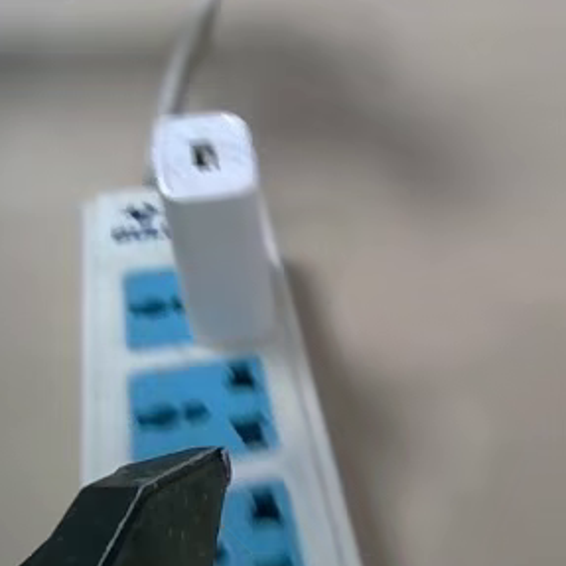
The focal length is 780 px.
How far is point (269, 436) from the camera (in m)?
0.178
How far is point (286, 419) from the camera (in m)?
0.182
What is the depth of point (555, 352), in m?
0.232
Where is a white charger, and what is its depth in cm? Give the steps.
Position in the image: (202, 152)
Opposite edges: (196, 115), (237, 342)
Size in pixels = √((237 − 196)² + (342 − 115)²) = 231 px
Real size ≈ 5.5 cm
Distance = focal length × real size ÷ size in pixels = 780 × 5.5 ÷ 231 = 18.6 cm
